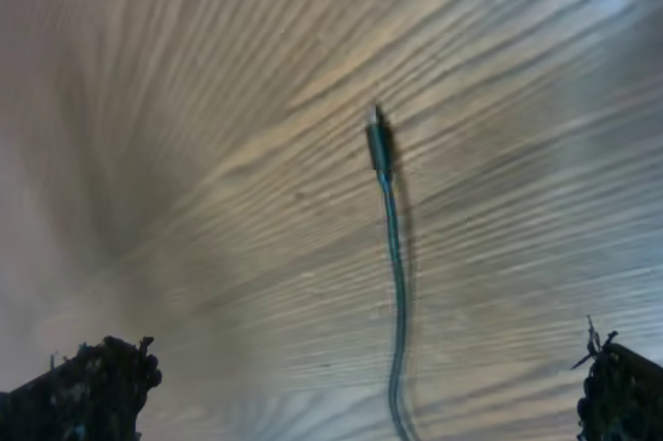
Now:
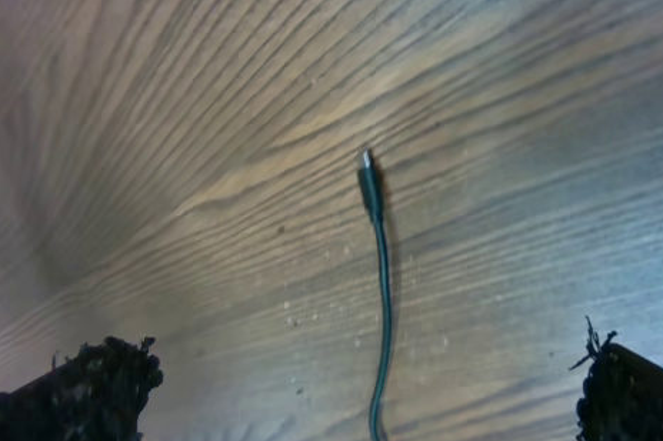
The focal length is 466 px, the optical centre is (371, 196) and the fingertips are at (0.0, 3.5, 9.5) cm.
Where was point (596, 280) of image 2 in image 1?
[625, 248]
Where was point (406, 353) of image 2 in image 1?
[424, 327]
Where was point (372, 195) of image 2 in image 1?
[380, 155]
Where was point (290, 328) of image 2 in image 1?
[313, 299]
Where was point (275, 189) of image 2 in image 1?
[292, 152]
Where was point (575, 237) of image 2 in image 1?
[600, 197]
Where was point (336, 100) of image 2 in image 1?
[343, 55]
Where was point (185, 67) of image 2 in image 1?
[206, 33]
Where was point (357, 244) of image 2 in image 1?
[372, 209]
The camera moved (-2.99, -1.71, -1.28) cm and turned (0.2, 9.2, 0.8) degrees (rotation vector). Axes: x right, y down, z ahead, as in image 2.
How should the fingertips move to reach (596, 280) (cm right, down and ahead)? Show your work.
Match in image 1: (625, 248)
Lens distortion: small
Corrected for the turn = (625, 248) rotated by (-0.2, -9.2, -0.8) degrees = (536, 243)
Shift in x = 536 - 596 = -60 px
Pixels from centre = 536 - 371 = 165 px
Depth = (focal length × move right - pixels from centre × move ahead) / shift = (466 × (-2.99) - 165 × (-1.28)) / (-60) = (-1393.34 - (-211.2)) / (-60) = -1182.14 / (-60) = 19.7 cm
Right of the camera = (x - centre x) × depth / focal length = (596 - 371) × 19.7 / 466 = 9.5 cm
Down from the camera = (y - centre y) × depth / focal length = (280 - 196) × 19.7 / 466 = 3.6 cm
From the fingertips = (right, down, depth) - fingertips = (9.5, 3.6, 19.7) - (0.0, 3.5, 9.5) = (9.5, 0.1, 10.2) cm
Between the fingers? no
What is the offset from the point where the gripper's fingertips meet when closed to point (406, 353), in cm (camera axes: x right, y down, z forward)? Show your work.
Match in image 1: (424, 327)
Lens distortion: small
Corrected for the turn = (424, 327) rotated by (-0.2, -9.2, -0.8) degrees = (351, 328)
Shift in x = 351 - 406 = -55 px
Pixels from centre = 351 - 371 = -20 px
Depth = (focal length × move right - pixels from centre × move ahead) / shift = (466 × (-2.99) - (-20) × (-1.28)) / (-55) = (-1393.34 - 25.6) / (-55) = -1418.94 / (-55) = 25.8 cm
Right of the camera = (x - centre x) × depth / focal length = (406 - 371) × 25.8 / 466 = 1.9 cm
Down from the camera = (y - centre y) × depth / focal length = (353 - 196) × 25.8 / 466 = 8.7 cm
From the fingertips = (right, down, depth) - fingertips = (1.9, 8.7, 25.8) - (0.0, 3.5, 9.5) = (1.9, 5.2, 16.3) cm
Between the fingers? no
